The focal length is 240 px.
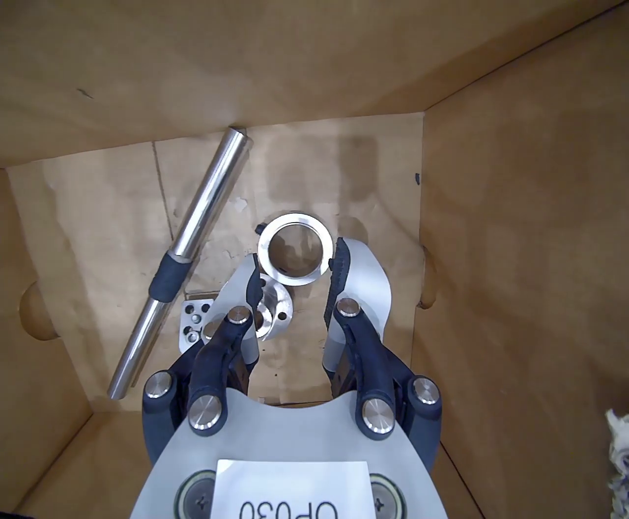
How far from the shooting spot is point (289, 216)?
167mm

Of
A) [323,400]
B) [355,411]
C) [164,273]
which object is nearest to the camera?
[355,411]

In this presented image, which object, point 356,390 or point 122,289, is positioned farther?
point 122,289

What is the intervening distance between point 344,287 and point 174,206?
0.144m

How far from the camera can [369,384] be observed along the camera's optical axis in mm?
68

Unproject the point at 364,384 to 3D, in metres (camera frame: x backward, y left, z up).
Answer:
(-0.068, -0.019, -0.040)

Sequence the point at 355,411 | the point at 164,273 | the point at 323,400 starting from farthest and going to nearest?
the point at 323,400 > the point at 164,273 > the point at 355,411

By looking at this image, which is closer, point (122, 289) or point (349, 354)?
point (349, 354)

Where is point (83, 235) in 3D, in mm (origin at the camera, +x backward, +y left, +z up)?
(-177, 170, 11)

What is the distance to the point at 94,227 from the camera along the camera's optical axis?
176 millimetres

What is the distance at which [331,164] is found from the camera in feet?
0.563

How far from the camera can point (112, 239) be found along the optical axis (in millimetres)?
179

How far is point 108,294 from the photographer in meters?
0.190

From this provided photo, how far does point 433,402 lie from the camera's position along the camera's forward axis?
0.072m

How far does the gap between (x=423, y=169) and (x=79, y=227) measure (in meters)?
0.268

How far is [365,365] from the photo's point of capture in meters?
0.072

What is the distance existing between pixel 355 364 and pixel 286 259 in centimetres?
11.6

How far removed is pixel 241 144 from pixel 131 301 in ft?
0.518

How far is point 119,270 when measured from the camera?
0.186m

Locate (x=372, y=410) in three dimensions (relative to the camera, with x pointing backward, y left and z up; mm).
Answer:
(-63, -20, -45)

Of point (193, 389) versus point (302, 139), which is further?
point (302, 139)

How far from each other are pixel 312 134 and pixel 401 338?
0.616 feet

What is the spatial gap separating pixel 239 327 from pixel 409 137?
0.175 metres
